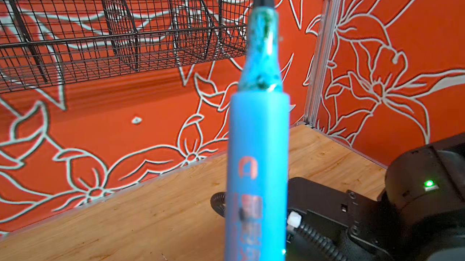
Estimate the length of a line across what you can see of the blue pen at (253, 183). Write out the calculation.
Real span ≈ 1.4 cm
Endpoints: (227, 183), (286, 185)
Span in pixels = √((286 - 227)² + (185 - 183)²) = 59 px
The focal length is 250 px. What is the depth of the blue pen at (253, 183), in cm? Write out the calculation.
Depth = focal length × real span / span in pixels = 250 × 1.4 / 59 = 5.9 cm
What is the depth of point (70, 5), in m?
0.383
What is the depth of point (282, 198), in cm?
5.9
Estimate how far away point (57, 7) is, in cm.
37.5
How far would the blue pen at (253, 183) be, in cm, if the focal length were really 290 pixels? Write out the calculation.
Depth = focal length × real span / span in pixels = 290 × 1.4 / 59 = 6.9 cm
